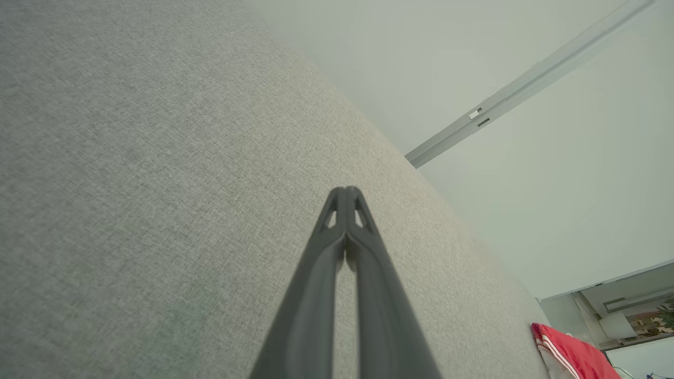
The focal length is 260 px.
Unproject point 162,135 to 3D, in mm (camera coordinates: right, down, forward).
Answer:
(-110, -30, 158)

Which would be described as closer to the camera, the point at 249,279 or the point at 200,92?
the point at 249,279

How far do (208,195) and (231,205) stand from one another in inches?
0.60

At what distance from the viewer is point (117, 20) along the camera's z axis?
180 mm

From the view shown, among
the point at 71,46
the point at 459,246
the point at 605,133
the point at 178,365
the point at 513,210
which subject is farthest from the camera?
the point at 513,210

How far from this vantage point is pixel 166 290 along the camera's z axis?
123 millimetres

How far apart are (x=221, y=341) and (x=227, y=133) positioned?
0.136 metres

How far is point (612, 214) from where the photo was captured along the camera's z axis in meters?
0.804

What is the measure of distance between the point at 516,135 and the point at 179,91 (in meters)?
0.806

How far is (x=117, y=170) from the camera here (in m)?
0.132

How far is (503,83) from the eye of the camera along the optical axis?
60.8cm

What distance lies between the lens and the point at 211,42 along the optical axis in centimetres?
23.8

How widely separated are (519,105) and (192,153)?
752mm

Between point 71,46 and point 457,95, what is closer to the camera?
point 71,46

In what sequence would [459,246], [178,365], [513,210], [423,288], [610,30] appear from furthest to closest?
[513,210], [610,30], [459,246], [423,288], [178,365]

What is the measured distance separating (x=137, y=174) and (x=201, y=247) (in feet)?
0.175

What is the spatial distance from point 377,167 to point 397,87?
432 millimetres

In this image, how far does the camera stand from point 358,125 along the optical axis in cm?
36.5

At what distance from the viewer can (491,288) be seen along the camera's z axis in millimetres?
383

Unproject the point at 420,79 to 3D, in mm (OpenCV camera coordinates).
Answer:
(212, -260, 648)

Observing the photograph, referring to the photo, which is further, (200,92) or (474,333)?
(474,333)

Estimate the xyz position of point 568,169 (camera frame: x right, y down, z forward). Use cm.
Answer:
(68.3, -3.7, 73.7)

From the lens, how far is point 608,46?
0.501 metres
